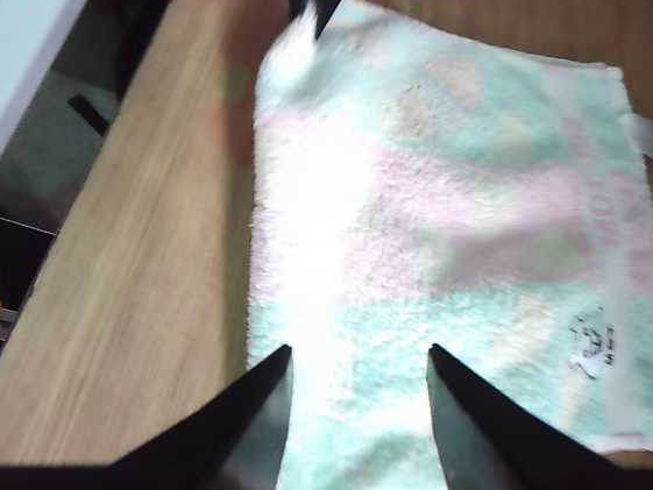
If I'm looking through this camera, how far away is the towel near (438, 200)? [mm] 258 mm
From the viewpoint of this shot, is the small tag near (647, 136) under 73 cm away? yes
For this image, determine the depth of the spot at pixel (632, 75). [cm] 35.5 cm
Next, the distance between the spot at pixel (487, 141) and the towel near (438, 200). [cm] 5.4 cm
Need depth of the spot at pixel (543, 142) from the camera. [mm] 299 mm
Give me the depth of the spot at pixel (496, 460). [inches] 3.3 in
